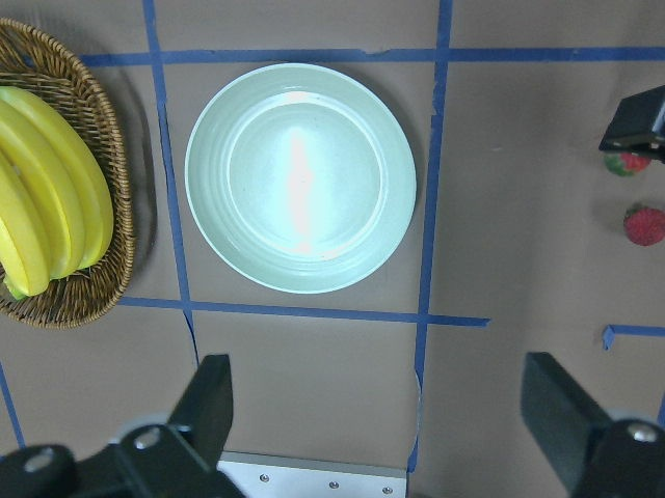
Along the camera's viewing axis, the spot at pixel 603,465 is 8.7 centimetres out.
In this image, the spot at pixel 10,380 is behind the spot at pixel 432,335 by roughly 9.1 centimetres.
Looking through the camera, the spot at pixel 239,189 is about 43.2 centimetres away.
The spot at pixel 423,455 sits 52.5 centimetres from the camera.
